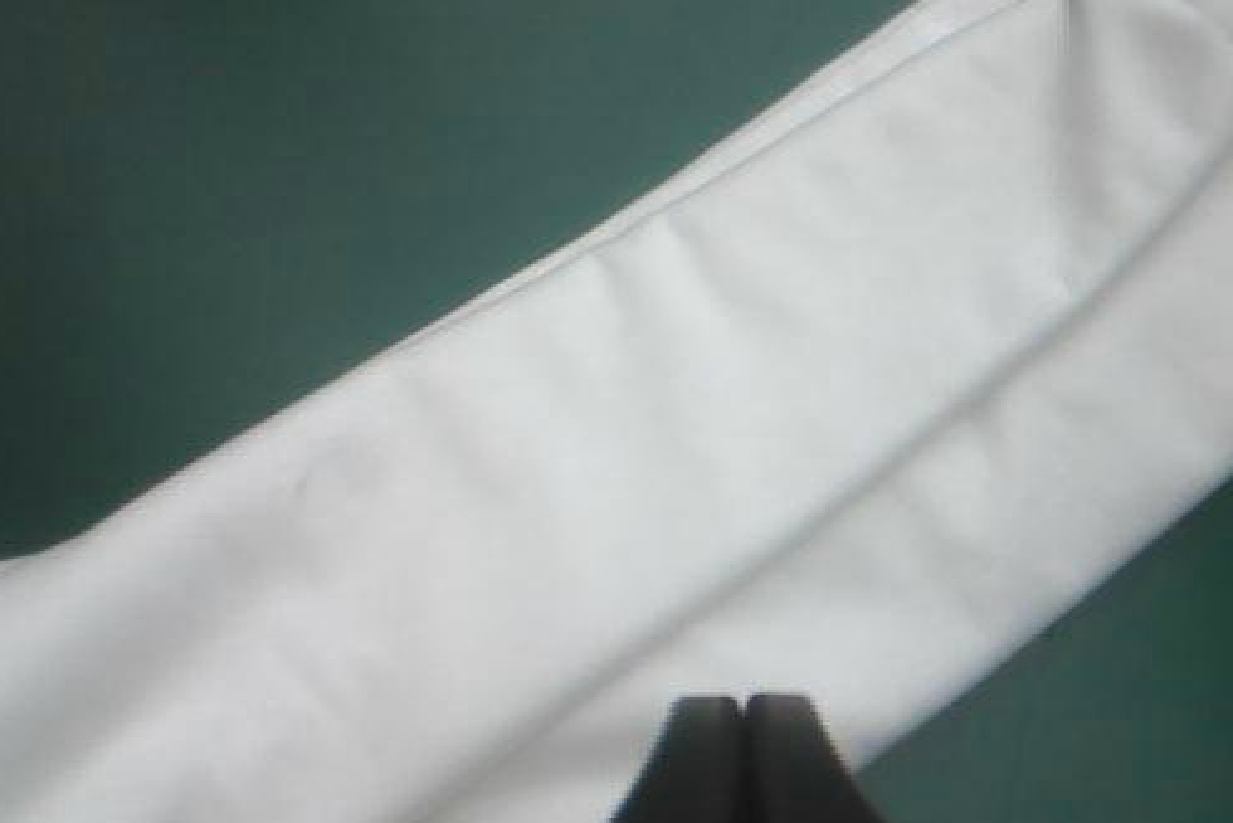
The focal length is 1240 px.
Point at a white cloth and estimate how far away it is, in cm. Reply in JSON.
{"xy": [864, 393], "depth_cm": 27.4}
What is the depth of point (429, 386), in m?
0.261
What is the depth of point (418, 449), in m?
0.256
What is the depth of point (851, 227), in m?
0.288
